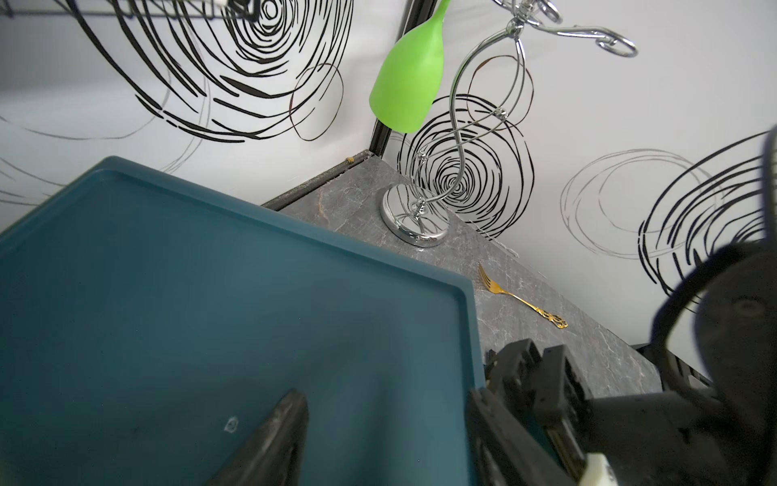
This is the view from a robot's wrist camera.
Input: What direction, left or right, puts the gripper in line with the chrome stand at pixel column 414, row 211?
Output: right
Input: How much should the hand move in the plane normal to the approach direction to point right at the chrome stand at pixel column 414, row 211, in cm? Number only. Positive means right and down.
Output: [5.5, 9.4]
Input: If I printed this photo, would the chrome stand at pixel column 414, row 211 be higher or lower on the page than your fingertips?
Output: higher
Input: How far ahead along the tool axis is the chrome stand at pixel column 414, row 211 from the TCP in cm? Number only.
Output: 43.5
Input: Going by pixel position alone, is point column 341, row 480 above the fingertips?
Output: no
